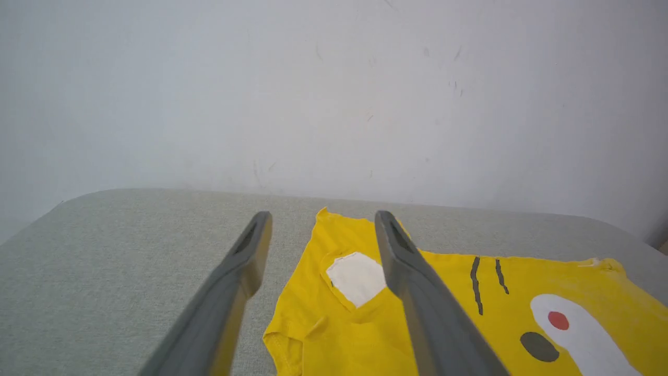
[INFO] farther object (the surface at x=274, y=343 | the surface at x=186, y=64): the surface at x=186, y=64
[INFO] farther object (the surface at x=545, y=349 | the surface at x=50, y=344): the surface at x=545, y=349
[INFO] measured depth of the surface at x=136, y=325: 21.5 cm
